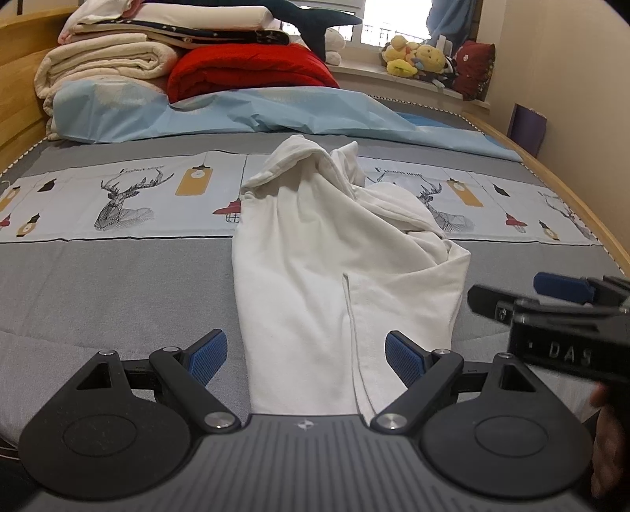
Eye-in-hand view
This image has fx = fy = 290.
Estimate the camera's range to the light blue sheet at <256, 110>. Answer in metres. No need to be exact. Leave out the unit.
0.76
Guess how far the red quilt at <244, 71> is from the lens. Answer in metres. No need to be exact. Leave out the unit.
0.74
Distance from camera: which is greater, point <239, 364> or the white garment at <315, 256>?
white garment at <315, 256>
camera to point <332, 324> distance pls
Answer in metres. No need to be exact. Leave out the unit.
0.31
From the camera, how far is point <206, 202> (metres)? No need to be exact. Leave out the unit.
0.50
